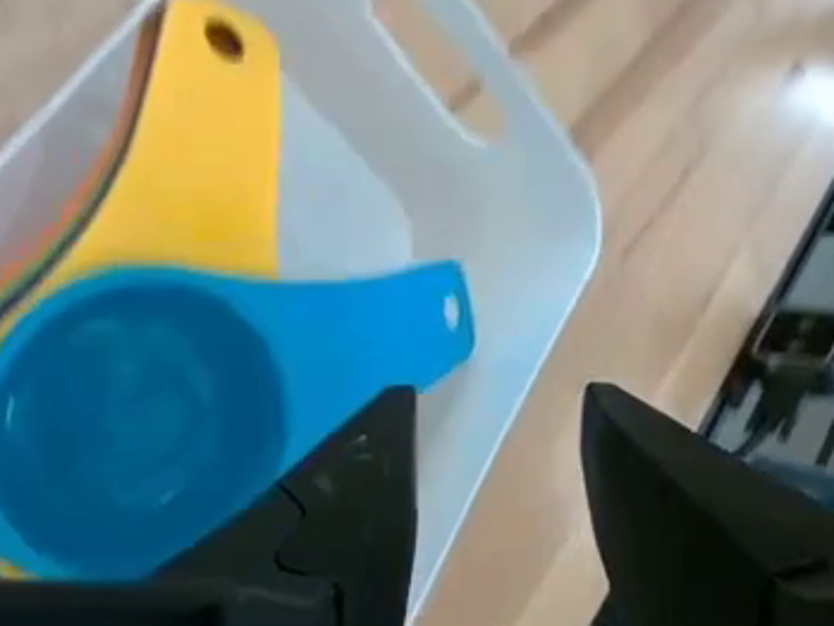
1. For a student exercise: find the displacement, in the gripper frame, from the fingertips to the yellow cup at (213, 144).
Left by 58 mm / up by 28 mm / forward by 76 mm.
